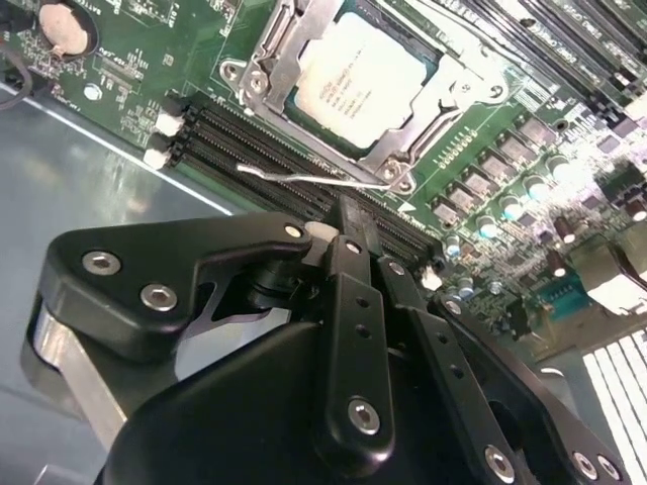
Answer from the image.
**Question:** For this image, determine the depth of the point at (641, 240). Use centimetres. Just the number.
**Answer:** 18.1

**Question:** Am I right that the point at (59, 87) is closer to the camera than the point at (110, 310), or not?
**Answer:** No

**Question:** please estimate depth for the point at (34, 17)
Use centimetres. Just the number.
**Answer:** 17.0

**Question:** distance the point at (597, 433) and the point at (59, 87)
Use centimetres. Just the number.
**Answer:** 29.4

**Question:** The point at (119, 270) and the point at (625, 395): which is further from the camera?
**Answer:** point at (625, 395)

